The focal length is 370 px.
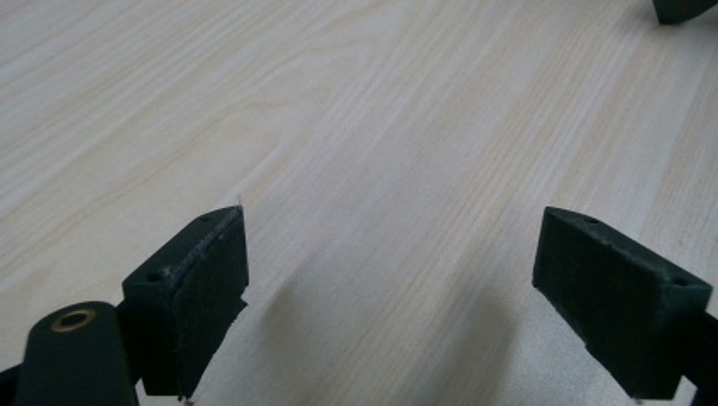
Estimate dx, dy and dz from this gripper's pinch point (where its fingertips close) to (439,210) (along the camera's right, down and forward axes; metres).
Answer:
(0.018, -0.005, 0.014)

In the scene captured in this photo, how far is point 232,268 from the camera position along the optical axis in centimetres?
8.6

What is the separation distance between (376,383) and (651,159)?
12.6 centimetres

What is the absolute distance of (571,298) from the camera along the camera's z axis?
8.3 centimetres

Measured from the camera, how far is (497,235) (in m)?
0.122

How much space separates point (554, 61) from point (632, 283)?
123 millimetres

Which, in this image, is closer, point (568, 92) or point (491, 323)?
point (491, 323)

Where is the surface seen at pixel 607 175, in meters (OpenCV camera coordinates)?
(0.089, -0.010, 0.131)

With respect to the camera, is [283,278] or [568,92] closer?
[283,278]

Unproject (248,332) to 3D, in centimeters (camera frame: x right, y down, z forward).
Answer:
(-3.4, 3.9, 11.1)

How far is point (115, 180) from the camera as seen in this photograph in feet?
0.454

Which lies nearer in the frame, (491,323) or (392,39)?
(491,323)

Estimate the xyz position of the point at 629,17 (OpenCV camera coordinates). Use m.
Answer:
(0.126, -0.087, 0.170)

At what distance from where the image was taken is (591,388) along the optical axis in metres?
0.100

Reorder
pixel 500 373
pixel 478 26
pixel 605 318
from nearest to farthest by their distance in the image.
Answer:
pixel 605 318
pixel 500 373
pixel 478 26

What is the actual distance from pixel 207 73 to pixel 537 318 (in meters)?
0.162

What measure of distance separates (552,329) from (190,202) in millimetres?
127

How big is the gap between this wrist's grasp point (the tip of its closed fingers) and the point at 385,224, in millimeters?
12

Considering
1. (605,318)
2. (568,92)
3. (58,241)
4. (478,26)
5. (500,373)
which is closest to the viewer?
(605,318)

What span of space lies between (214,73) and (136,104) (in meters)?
0.035

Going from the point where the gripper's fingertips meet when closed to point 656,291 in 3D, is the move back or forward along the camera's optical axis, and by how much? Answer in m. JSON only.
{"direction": "back", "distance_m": 0.051}

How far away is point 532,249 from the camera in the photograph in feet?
0.393

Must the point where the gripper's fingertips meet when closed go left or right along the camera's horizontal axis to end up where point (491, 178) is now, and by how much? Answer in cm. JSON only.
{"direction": "right", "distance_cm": 3.8}

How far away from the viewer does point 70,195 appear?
0.446ft

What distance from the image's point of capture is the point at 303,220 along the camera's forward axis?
128mm

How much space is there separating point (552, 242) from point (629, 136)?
8.3 cm

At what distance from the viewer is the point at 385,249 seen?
122mm
